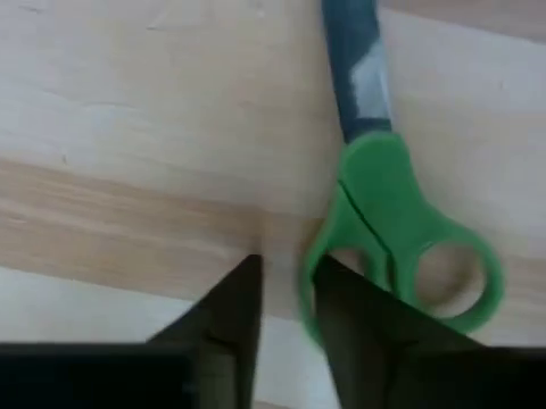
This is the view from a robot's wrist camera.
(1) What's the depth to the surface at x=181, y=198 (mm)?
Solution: 99 mm
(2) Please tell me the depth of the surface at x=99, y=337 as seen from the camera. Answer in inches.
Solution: 4.6 in
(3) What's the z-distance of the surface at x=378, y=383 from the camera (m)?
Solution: 0.065 m
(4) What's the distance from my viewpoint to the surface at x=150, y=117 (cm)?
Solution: 9.1 cm
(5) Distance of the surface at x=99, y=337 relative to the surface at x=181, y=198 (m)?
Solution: 0.058 m
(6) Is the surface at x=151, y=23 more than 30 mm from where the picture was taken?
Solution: yes
